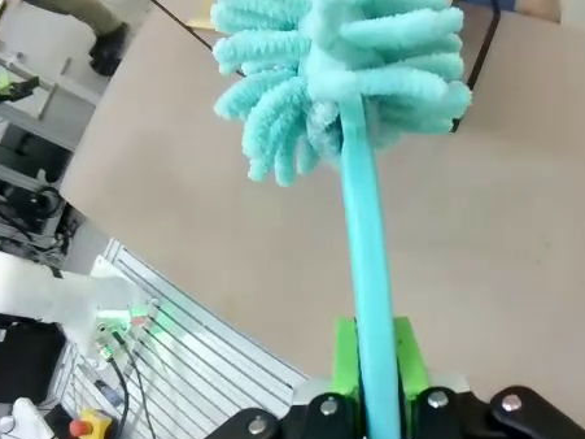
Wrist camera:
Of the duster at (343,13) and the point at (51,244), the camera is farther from the point at (51,244).
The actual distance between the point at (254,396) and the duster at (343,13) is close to 75.8 cm.
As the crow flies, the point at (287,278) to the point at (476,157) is 30.5 cm.
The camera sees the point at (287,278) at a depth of 65.8 cm.
